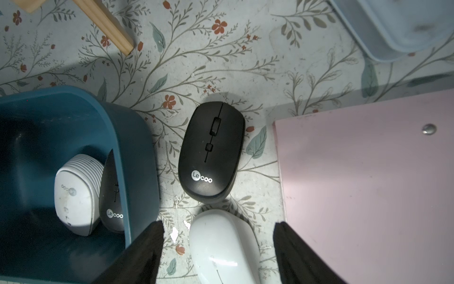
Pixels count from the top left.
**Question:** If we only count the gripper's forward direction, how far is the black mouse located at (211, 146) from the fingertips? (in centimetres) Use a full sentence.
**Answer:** To be level with the black mouse located at (211, 146), the gripper must still advance 7 centimetres.

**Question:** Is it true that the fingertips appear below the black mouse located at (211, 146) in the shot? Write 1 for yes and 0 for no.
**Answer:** 1.

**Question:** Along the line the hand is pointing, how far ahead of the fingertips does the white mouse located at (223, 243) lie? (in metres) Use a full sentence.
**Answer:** The axial distance from the jaws to the white mouse located at (223, 243) is 0.03 metres.

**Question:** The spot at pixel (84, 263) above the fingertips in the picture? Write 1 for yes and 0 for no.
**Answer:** 0.

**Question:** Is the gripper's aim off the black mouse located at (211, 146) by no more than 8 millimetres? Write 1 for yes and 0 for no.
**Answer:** 0

